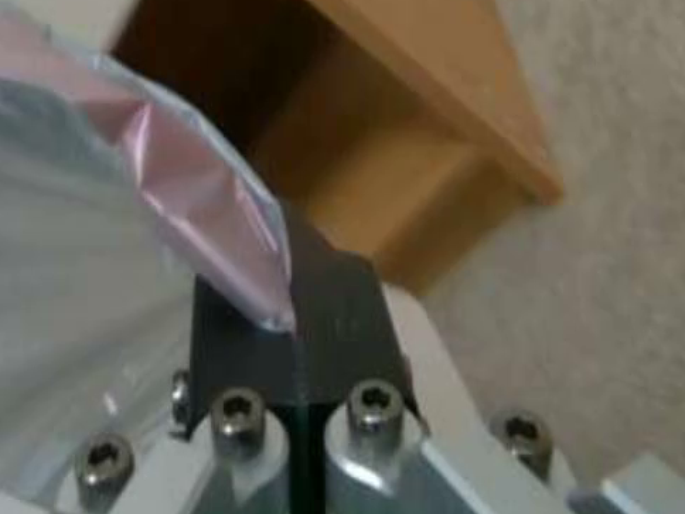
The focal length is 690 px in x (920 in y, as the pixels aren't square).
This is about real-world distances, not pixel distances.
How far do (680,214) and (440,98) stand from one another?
5.39 inches

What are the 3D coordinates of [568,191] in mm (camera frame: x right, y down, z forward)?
(143, -33, 471)

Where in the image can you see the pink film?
[201, 194]

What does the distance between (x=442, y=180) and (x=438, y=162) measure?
11 millimetres

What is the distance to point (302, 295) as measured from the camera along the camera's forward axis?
115 millimetres

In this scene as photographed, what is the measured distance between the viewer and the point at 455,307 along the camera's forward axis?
0.513 meters

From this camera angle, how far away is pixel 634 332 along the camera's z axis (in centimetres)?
41.3

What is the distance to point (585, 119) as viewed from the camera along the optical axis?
47.8 centimetres

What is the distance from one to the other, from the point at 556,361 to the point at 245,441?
0.380m

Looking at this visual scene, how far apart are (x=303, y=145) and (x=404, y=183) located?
0.143 meters

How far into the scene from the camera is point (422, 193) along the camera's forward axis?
0.474 m

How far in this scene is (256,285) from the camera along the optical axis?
0.368ft

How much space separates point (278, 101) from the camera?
2.170ft

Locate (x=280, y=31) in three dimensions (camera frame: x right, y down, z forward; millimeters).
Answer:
(-62, -175, 699)

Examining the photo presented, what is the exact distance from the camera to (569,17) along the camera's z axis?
51.7 cm
